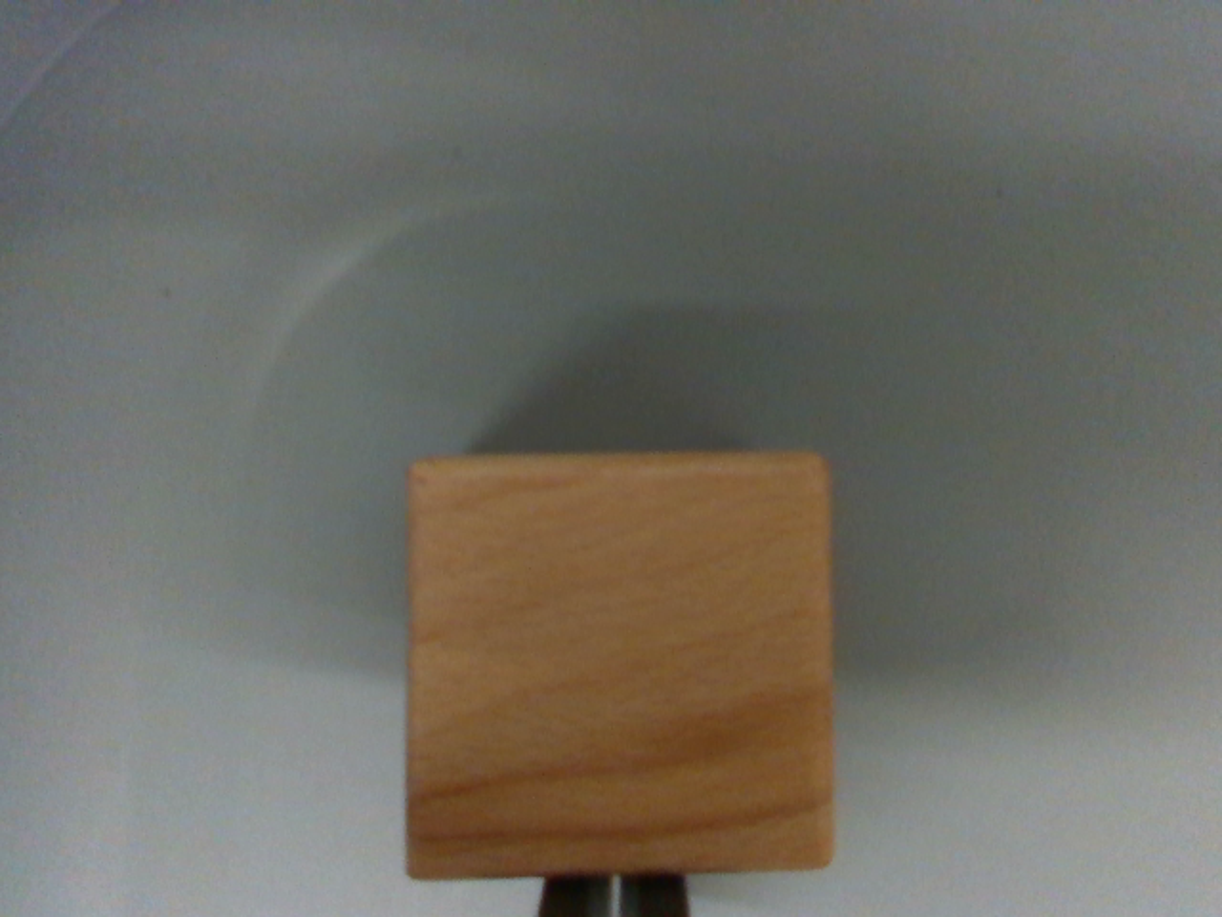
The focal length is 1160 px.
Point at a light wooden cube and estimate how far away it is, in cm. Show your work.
Pixel: (621, 660)
Opposite edges: (408, 668), (830, 662)
Apparent span = sqrt((830 - 408)^2 + (668 - 662)^2) = 422 px
True span: about 4.3 cm
Depth = focal length * true span / apparent span = 1160 * 4.3 / 422 = 11.8 cm
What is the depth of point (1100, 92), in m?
0.161
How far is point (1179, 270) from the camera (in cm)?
16.2
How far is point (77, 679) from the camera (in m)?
0.160
